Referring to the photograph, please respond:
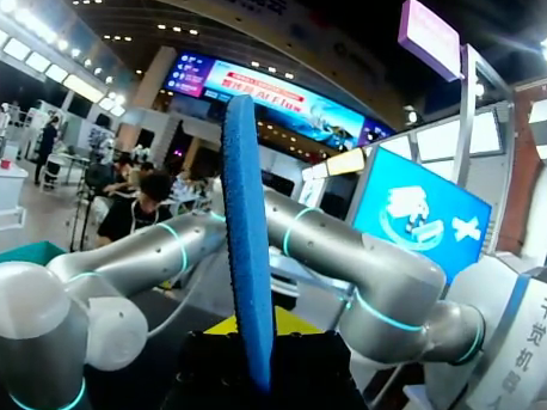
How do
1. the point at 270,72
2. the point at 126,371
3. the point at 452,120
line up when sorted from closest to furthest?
the point at 126,371, the point at 452,120, the point at 270,72

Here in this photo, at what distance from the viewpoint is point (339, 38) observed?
468.5 centimetres

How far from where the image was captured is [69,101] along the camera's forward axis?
4.460 m

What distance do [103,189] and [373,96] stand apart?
5.486m

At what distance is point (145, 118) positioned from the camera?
19.599 feet

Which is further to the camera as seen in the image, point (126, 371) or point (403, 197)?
point (403, 197)

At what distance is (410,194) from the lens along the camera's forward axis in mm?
1424

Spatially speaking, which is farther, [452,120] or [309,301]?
[309,301]

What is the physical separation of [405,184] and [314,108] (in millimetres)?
5325

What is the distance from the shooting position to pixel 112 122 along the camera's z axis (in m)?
5.698

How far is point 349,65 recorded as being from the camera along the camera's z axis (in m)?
4.850

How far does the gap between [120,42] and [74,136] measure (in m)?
3.310

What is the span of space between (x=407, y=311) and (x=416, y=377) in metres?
1.981

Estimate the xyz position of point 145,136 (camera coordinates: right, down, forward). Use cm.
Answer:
(-343.8, -185.1, 601.0)

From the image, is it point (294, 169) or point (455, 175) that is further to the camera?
point (294, 169)

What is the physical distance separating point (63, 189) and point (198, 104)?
13.621 ft

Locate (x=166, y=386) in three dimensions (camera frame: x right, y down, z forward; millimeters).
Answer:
(-278, 477, 494)

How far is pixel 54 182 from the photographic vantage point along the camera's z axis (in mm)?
3362

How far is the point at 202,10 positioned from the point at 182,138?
3.433 m

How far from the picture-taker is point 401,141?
407.3 centimetres

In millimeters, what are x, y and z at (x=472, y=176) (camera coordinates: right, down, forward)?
(2387, -357, 2329)

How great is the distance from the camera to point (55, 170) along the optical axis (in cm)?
317.2

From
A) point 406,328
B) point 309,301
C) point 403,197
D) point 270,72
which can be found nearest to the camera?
point 406,328
